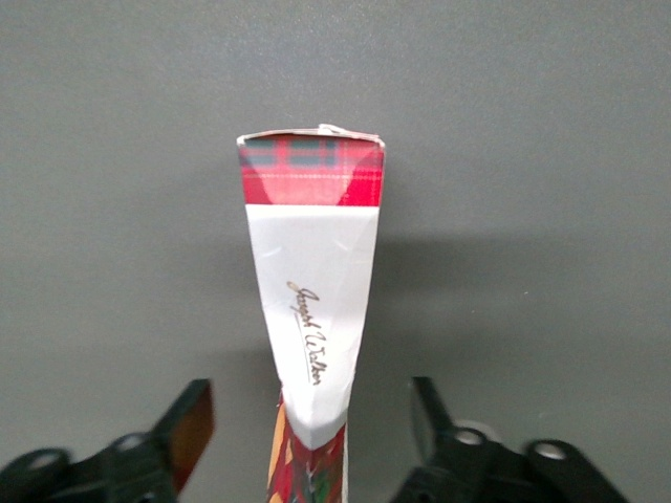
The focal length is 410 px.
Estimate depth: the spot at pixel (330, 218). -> In this image, the depth of the spot at pixel (330, 218) is roughly 11.5 cm.
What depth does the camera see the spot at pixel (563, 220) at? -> The spot at pixel (563, 220) sits 21.4 cm from the camera.
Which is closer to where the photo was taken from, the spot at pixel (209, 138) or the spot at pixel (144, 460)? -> Between the spot at pixel (209, 138) and the spot at pixel (144, 460), the lens is nearest to the spot at pixel (144, 460).
